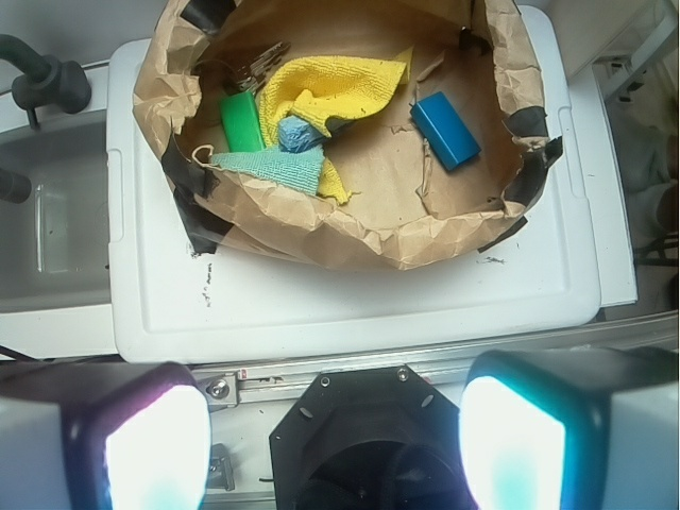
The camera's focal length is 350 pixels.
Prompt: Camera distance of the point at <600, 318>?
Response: 28.7 cm.

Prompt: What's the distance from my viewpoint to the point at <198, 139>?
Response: 30.1 cm.

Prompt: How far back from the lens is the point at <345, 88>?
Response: 26.8 cm.

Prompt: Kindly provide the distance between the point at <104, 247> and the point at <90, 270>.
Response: 2.4 cm.

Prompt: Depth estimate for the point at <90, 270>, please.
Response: 30.1 cm.

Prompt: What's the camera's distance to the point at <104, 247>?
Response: 30.2 cm.

